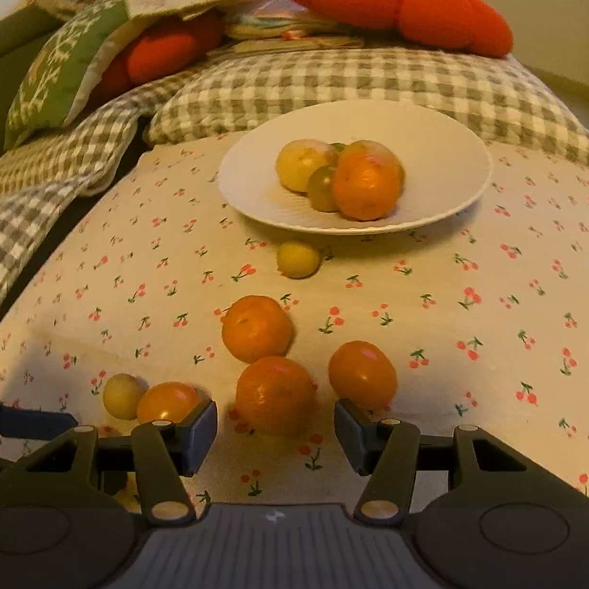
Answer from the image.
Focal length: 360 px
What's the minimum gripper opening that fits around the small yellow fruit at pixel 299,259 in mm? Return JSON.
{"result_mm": 29}
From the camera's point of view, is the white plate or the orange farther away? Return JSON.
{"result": "white plate"}
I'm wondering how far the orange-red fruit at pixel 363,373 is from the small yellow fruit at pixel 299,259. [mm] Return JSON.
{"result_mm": 93}
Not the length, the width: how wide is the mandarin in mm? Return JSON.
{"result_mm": 38}
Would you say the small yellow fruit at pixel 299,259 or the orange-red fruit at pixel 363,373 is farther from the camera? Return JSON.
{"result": "small yellow fruit"}
